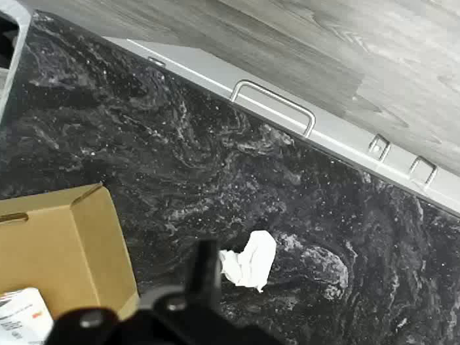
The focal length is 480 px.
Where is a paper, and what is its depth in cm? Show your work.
Pixel: (248, 264)
Endpoints: (239, 285), (253, 231)
Size in the image = √((253 − 239)² + (285 − 231)²) = 56 px
Physical size ≈ 6.3 cm
Depth = focal length × physical size / size in the image = 480 × 6.3 / 56 = 54.0 cm
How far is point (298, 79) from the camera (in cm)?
133.9
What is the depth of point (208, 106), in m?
0.471
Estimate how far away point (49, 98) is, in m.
0.479
